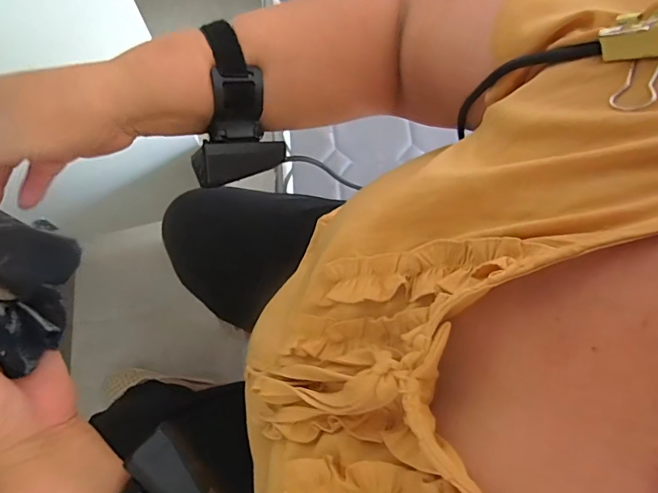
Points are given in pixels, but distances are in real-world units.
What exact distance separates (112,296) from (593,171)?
1150 mm

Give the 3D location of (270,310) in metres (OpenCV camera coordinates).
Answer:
(-0.060, 0.066, 0.472)

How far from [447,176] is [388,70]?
14.7 cm

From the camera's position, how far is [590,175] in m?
0.179

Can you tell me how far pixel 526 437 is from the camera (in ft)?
0.563

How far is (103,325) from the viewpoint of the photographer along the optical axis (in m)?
1.097

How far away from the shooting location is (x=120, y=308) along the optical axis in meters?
1.125

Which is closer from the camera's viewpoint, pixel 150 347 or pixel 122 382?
pixel 122 382

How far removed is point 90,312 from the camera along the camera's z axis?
1093mm

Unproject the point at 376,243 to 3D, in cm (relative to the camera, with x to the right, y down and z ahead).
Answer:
(2.8, -0.2, 26.9)

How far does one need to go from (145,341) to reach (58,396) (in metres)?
0.869

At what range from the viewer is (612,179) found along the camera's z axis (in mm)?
174

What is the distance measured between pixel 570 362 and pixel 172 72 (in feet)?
0.930

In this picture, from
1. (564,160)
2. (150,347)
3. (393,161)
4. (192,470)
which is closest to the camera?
(564,160)

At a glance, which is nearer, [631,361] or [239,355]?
[631,361]

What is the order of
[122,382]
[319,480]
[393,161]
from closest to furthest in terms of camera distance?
[319,480]
[393,161]
[122,382]

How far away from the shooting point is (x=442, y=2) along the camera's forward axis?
0.300 m

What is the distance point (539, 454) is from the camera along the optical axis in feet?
0.542

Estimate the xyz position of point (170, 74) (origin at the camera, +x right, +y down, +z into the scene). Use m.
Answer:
(-0.105, -0.114, 0.304)

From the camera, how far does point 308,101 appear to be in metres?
0.354

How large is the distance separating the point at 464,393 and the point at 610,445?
61 millimetres

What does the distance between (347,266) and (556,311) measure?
0.419 ft

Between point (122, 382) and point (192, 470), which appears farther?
point (122, 382)
